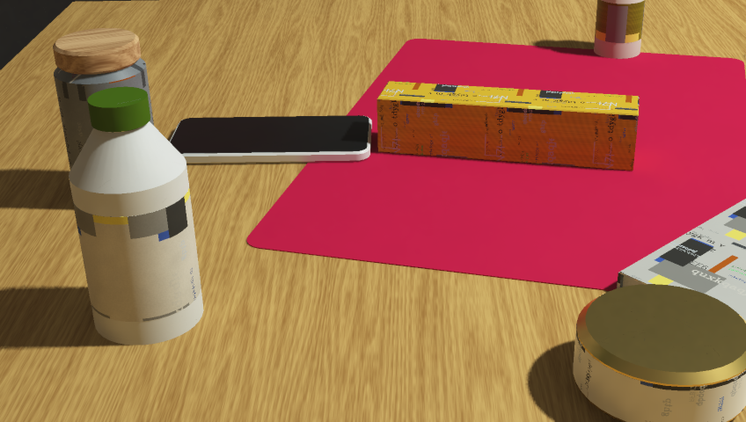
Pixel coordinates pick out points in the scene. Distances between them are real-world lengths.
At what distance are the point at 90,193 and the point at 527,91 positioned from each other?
1.182 feet

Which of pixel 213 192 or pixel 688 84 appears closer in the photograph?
pixel 213 192

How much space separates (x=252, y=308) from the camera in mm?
589

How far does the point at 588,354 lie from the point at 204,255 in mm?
261

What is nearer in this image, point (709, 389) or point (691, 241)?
point (709, 389)

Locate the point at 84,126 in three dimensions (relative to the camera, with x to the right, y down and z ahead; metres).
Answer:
(-0.188, -0.055, 0.677)

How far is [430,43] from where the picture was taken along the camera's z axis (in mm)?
1008

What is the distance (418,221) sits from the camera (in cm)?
67.6

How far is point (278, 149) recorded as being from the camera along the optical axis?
0.766 meters

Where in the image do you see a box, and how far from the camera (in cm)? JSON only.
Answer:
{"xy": [508, 125], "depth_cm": 74.3}

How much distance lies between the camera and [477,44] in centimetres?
100.2

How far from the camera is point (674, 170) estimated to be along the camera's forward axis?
73.7 cm

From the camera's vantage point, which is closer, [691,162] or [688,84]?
[691,162]

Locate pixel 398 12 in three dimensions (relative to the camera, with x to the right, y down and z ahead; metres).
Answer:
(0.027, -0.212, 1.106)

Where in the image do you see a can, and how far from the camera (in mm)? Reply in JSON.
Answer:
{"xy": [661, 355], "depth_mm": 479}

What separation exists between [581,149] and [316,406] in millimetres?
322

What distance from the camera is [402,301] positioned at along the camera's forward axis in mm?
592

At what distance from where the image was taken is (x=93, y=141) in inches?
20.69
